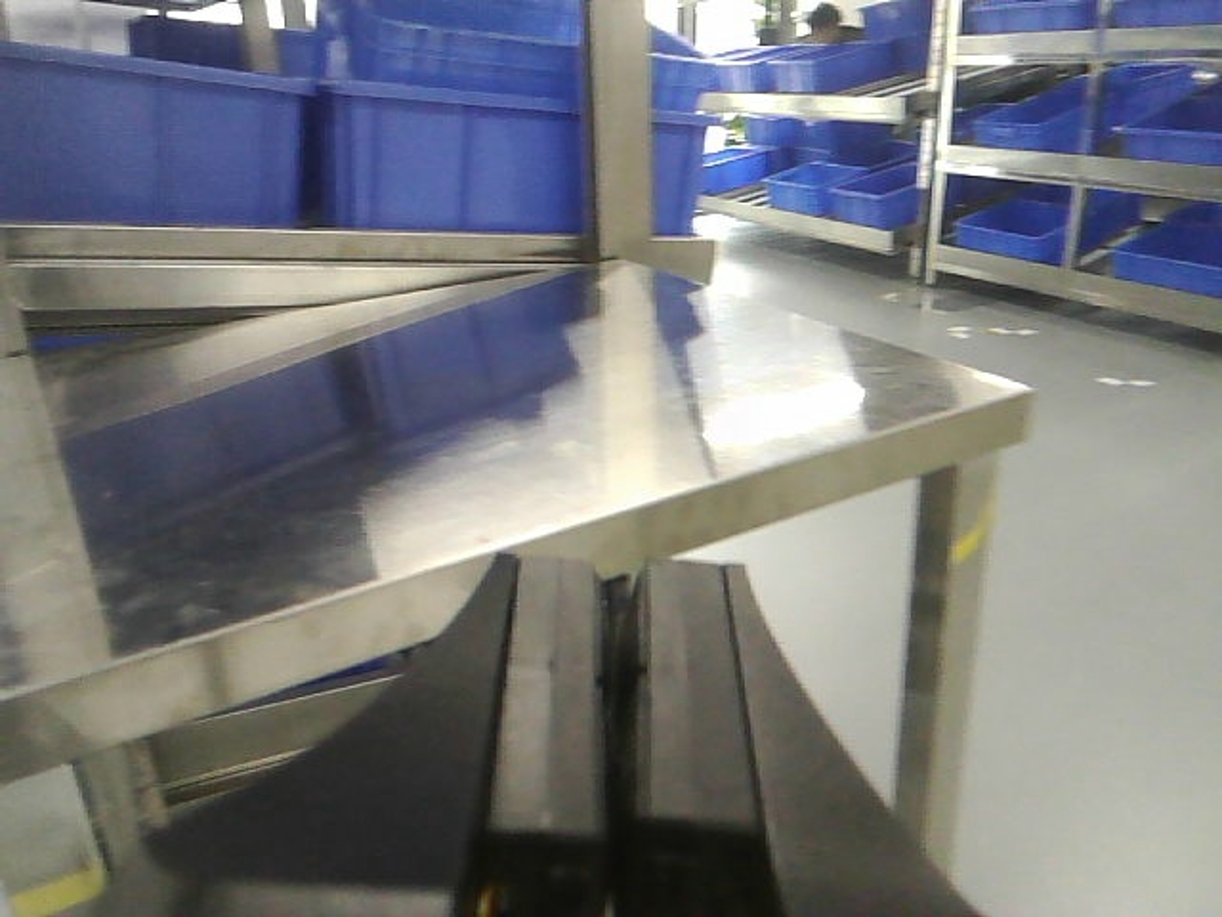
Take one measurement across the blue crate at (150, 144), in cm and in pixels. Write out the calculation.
Actual size ≈ 14.6 cm
Edges: (145, 223), (156, 61)
Size in pixels = √((156 − 145)² + (223 − 61)²) = 162 px
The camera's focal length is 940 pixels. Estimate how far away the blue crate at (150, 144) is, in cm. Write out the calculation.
Depth = focal length × actual size ÷ size in pixels = 940 × 14.6 ÷ 162 = 84.7 cm
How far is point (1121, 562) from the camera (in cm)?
177.4
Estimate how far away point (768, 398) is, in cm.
61.7
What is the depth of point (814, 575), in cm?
179.1
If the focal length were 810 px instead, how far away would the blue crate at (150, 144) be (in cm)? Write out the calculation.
Depth = focal length × actual size ÷ size in pixels = 810 × 14.6 ÷ 162 = 73.0 cm
